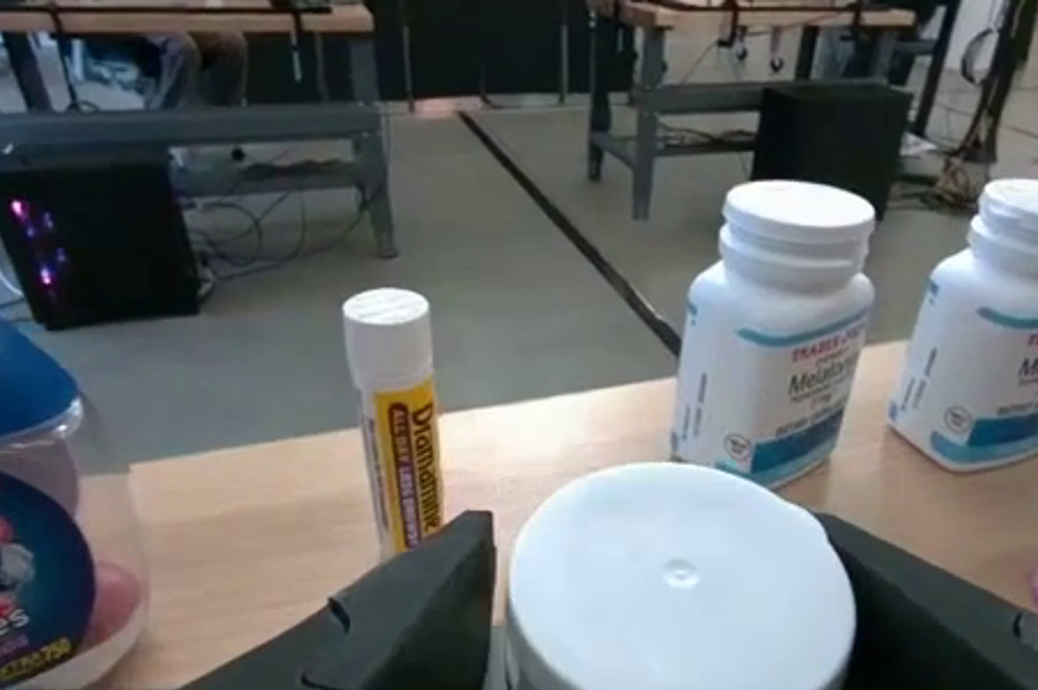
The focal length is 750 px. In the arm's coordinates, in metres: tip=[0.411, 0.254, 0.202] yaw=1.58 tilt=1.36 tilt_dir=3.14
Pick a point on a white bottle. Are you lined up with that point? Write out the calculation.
White bottle: at (680, 633)
Going straight down, the gripper lands at: (663, 550)
Error right in the image ≈ -0.001 m
Error up in the image ≈ -0.029 m
Image right, in the arm's axes = (cos(yaw), sin(yaw)) = (cos(1.58), sin(1.58)) = (-0.009, 1.000)
Image up, in the arm's axes = (-sin(yaw), cos(yaw)) = (-1.000, -0.009)
Move = error right · image right + error up · image up = -0.001 · (-0.009, 1.000) + (-0.029) · (-1.000, -0.009) = (0.029, -0.001) m
Goal = tip + move = (0.411, 0.254) + (0.029, -0.001) = (0.440, 0.253) m
Length of the move = √(0.029² + (-0.001)²) = 0.029 m
Lined up (within 0.02 m)? 0.029 ≥ 0.02, so no
